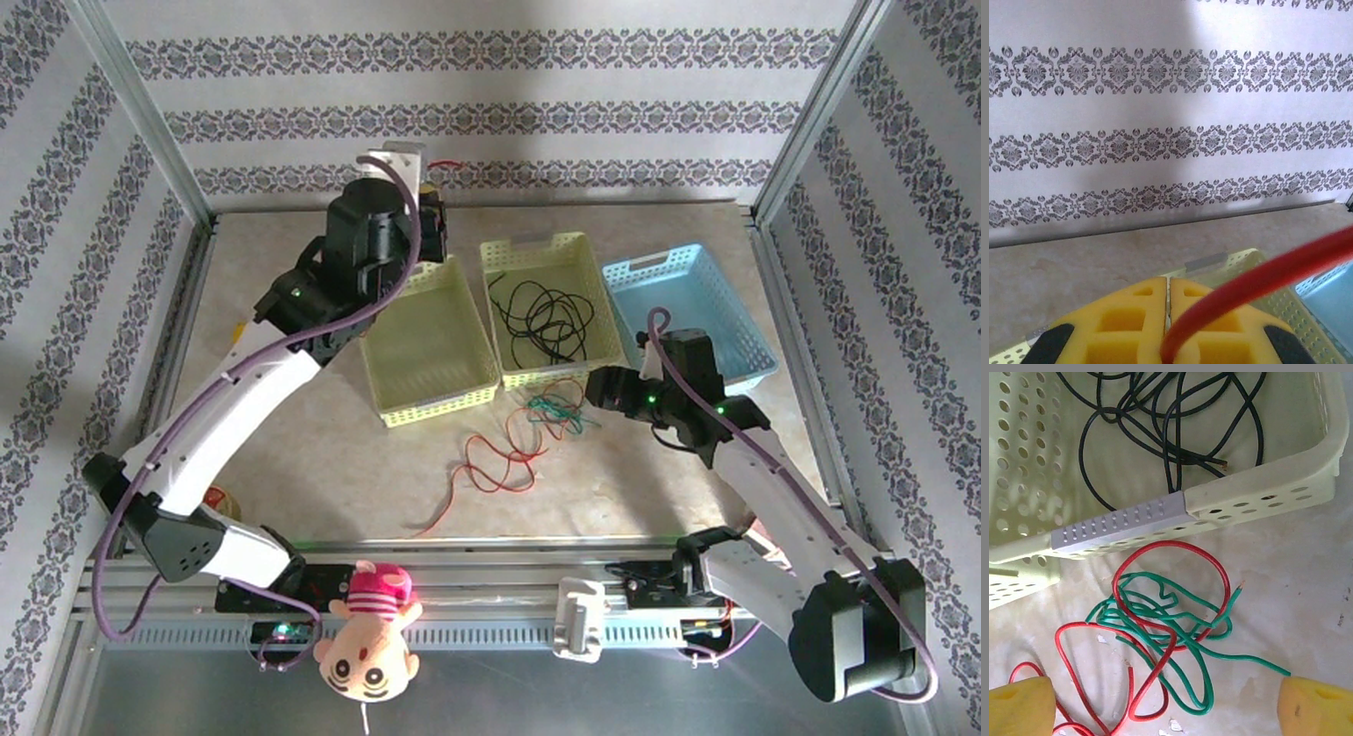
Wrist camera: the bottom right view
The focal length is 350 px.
Tell me if the tool tip is pointed at the pale-yellow perforated basket seen at (x=1270, y=491) with no more than 20 millimeters of miss.
No
How far ahead of the fingertips is the pale-yellow perforated basket seen at (x=1270, y=491), measured along the gripper's pointing direction (mm)? Leave out the unit.
64
